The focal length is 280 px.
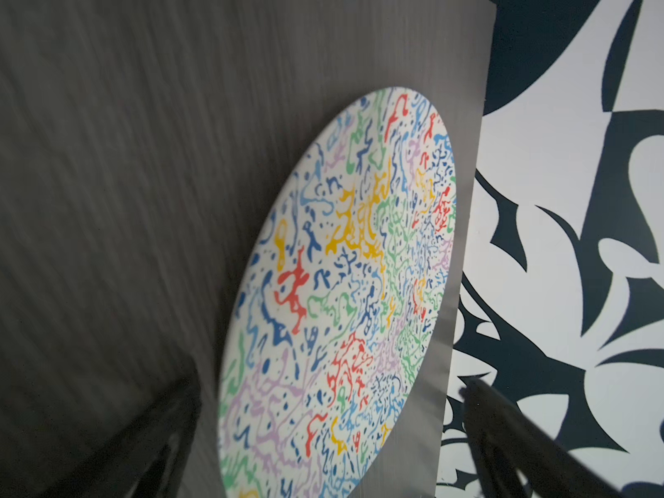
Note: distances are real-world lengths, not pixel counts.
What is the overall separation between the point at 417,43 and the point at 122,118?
0.581ft

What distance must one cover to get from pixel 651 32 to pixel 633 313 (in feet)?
0.961

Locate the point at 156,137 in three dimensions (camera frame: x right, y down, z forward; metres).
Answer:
(-0.048, -0.029, 0.074)

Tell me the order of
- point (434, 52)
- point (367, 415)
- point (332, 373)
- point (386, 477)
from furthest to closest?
1. point (386, 477)
2. point (367, 415)
3. point (434, 52)
4. point (332, 373)

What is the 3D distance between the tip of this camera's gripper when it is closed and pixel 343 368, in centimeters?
8.4

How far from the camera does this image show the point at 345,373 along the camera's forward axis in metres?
0.179

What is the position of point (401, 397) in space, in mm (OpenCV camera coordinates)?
(65, 130, 268)

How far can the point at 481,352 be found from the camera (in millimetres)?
510

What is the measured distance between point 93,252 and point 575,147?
1.431 feet

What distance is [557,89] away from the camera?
1.010ft

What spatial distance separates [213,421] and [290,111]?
0.119m

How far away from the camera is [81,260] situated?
0.221ft

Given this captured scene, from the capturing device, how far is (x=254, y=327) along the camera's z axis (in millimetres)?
103

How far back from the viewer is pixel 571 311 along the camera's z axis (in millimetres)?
396

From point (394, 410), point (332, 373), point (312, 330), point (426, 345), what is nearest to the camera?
point (312, 330)

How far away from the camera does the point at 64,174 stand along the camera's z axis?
0.062 m

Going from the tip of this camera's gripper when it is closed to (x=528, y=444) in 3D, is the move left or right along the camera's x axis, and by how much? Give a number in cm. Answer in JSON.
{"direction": "right", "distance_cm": 4.9}

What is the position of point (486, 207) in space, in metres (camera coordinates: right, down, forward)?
(0.221, -0.056, 0.403)

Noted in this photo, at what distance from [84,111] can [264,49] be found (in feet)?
0.190

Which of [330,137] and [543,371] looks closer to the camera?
[330,137]

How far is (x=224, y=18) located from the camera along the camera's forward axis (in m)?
0.081

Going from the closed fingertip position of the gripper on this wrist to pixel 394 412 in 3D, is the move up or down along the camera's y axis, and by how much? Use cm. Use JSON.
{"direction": "down", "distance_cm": 9.1}

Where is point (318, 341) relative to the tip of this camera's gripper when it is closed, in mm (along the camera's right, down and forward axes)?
(-5, -3, 51)

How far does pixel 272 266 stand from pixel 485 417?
8.1 cm

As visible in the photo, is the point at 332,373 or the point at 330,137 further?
the point at 332,373

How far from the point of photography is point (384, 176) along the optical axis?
16.4 cm

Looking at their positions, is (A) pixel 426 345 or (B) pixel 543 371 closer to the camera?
(A) pixel 426 345
